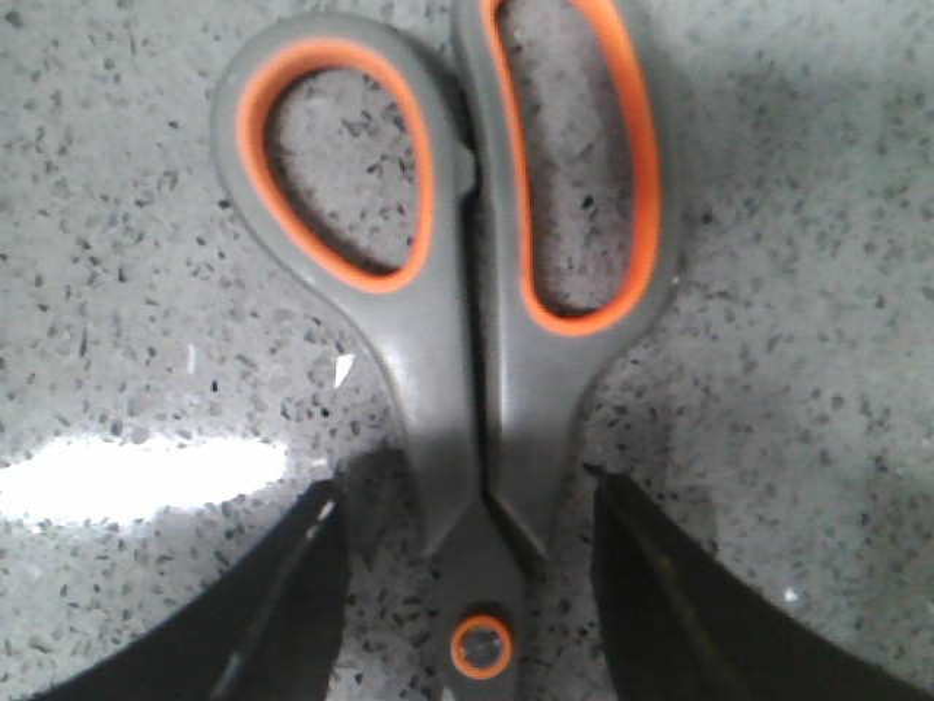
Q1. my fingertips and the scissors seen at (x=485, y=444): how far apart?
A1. ~0.6 in

